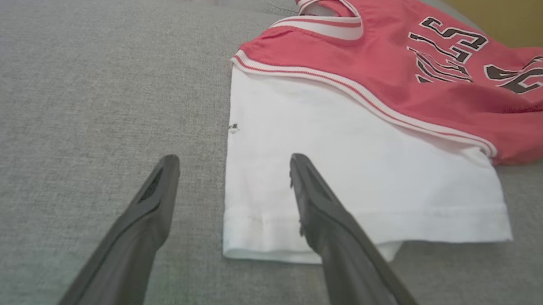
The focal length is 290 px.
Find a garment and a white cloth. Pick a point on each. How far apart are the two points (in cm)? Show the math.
Garment: pixel (492, 96), depth ≈ 18.4 cm
White cloth: pixel (412, 180), depth ≈ 13.3 cm
Gap across the image ≈ 10.1 cm
Depth gap = 18.4 − 13.3 = 5.1 cm
Straight-line distance = √(gap across the image² + depth gap²) = √(10.1² + 5.1²) = 11.3 cm
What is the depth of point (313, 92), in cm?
17.5
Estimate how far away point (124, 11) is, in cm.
24.9
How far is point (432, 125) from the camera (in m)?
0.16
